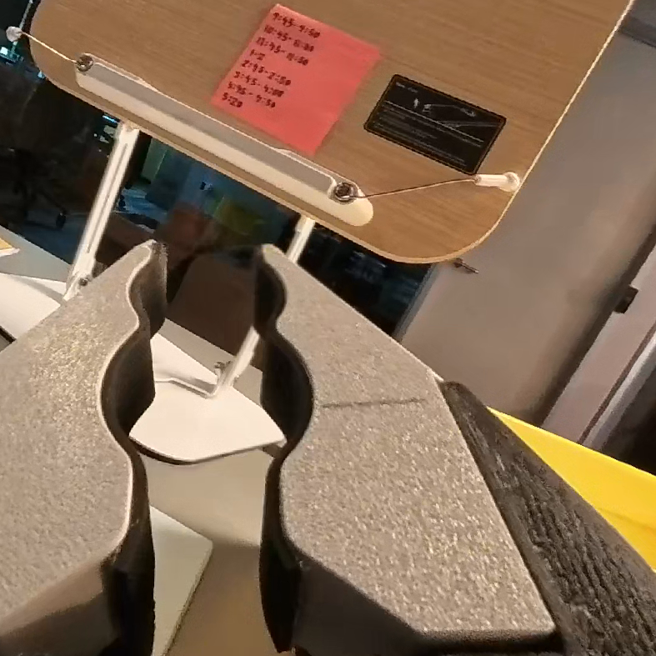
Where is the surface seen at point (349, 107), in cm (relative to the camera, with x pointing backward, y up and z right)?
(-40.8, 13.3, 0.9)

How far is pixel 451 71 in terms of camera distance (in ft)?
1.340

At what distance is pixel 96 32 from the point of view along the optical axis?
429 millimetres

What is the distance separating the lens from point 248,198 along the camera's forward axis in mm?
4665

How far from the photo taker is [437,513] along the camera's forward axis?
0.079 meters

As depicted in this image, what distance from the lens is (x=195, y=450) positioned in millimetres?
368

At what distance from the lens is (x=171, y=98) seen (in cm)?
39.5

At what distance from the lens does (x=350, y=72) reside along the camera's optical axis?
1.353 feet

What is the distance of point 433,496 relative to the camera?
8.1cm

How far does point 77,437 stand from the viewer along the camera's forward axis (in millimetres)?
82
